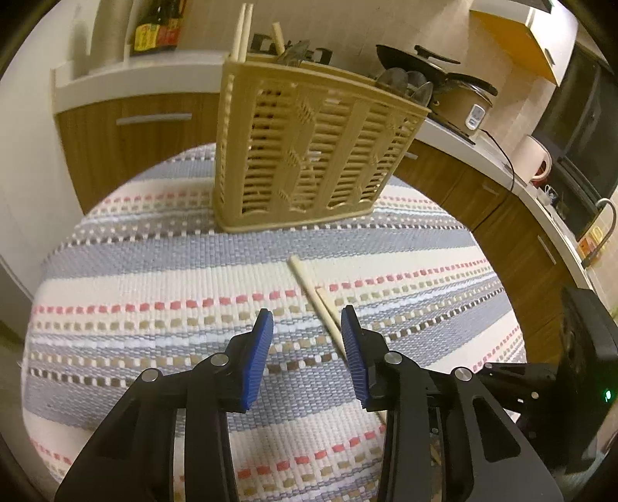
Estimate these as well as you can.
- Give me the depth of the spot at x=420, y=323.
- 20.7 centimeters
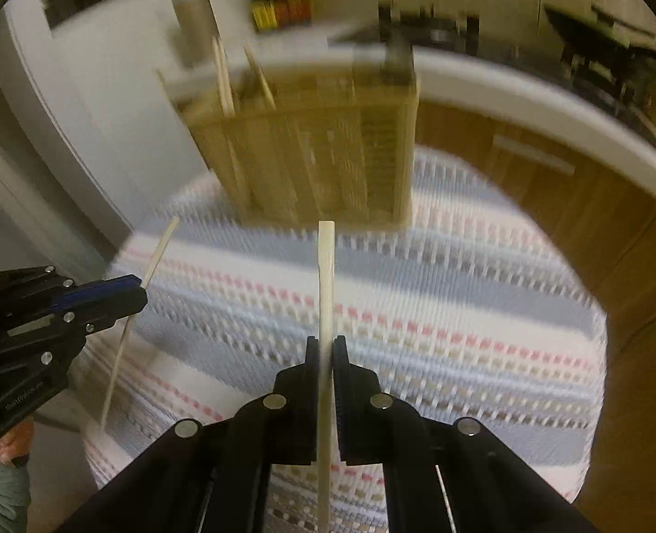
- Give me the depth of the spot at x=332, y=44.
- 38.5 centimeters
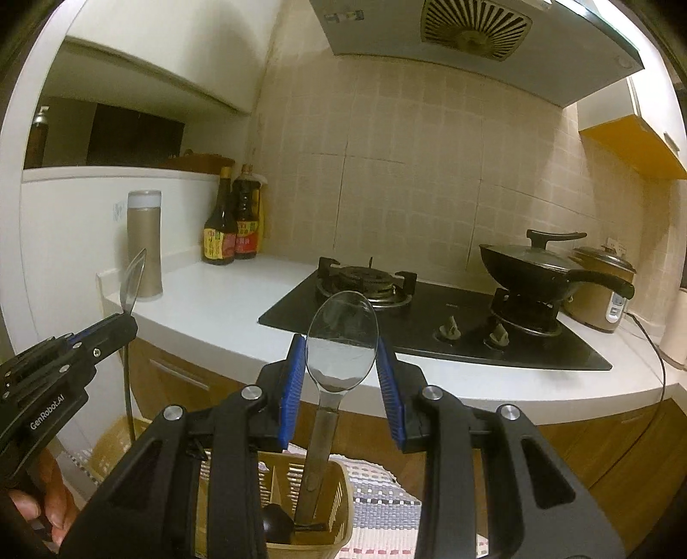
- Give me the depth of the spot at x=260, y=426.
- 6.6 centimeters
